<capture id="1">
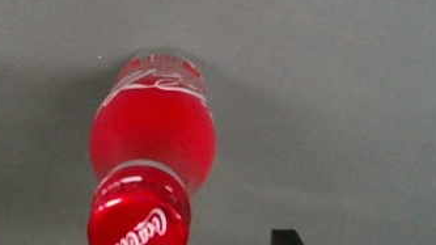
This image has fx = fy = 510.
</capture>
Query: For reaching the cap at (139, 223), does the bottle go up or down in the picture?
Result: down
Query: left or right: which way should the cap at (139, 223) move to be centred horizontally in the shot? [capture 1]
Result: right
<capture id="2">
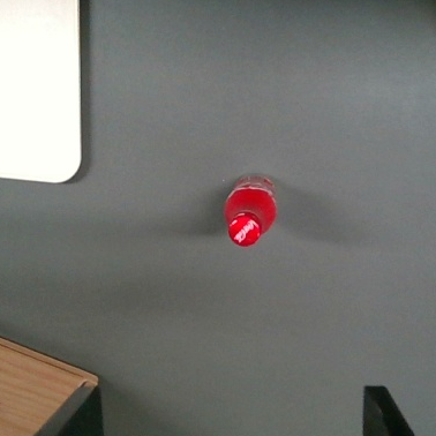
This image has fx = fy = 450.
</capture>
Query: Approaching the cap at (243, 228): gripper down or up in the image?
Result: up
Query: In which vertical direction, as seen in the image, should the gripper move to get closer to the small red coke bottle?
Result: up
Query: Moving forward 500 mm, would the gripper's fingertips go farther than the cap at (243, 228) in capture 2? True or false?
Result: true
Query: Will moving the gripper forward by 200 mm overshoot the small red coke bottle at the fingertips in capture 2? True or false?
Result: false
